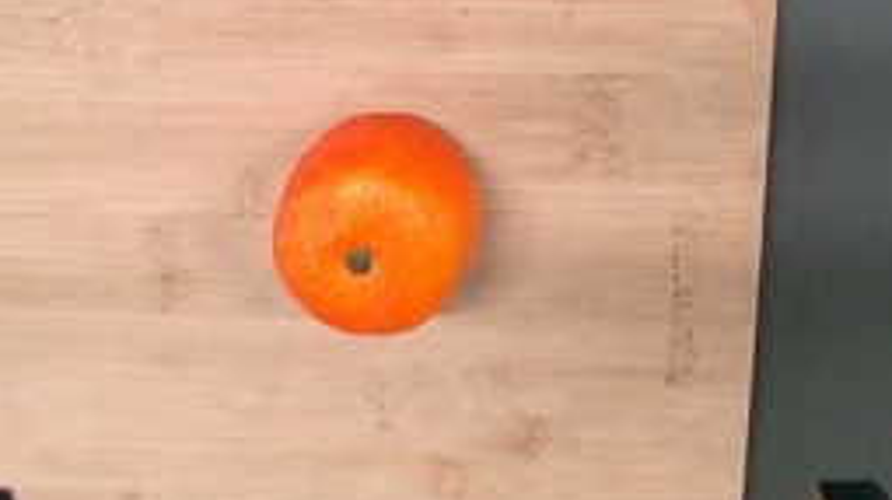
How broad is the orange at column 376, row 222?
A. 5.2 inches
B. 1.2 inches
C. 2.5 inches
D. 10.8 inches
C.
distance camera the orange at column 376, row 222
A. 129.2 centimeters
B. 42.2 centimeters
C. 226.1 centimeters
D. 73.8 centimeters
B.
